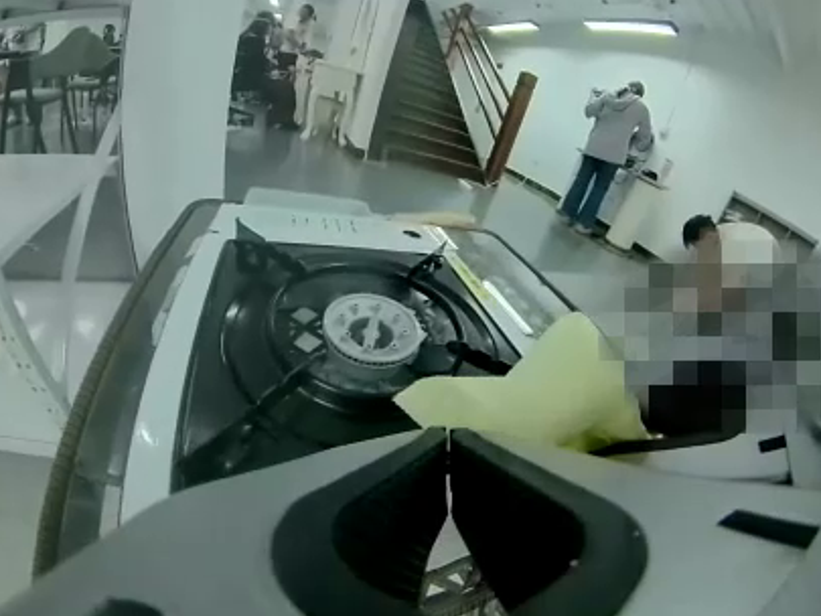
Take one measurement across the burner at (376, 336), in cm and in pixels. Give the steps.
Real size ≈ 6.8 cm
Edges: (323, 315), (417, 353)
Size in pixels = √((417 − 323)² + (353 − 315)²) = 101 px
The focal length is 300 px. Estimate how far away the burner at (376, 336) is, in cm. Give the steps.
Depth = focal length × real size / size in pixels = 300 × 6.8 / 101 = 20.2 cm
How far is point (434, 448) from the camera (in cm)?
9.3
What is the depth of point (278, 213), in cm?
29.7
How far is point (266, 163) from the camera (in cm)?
215.8
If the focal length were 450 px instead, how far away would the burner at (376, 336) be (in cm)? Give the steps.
Depth = focal length × real size / size in pixels = 450 × 6.8 / 101 = 30.3 cm
